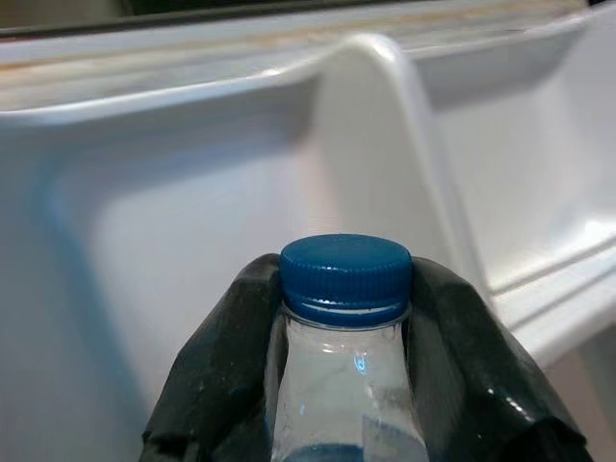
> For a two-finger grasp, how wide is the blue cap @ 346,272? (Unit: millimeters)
27
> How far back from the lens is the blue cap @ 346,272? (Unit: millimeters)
77
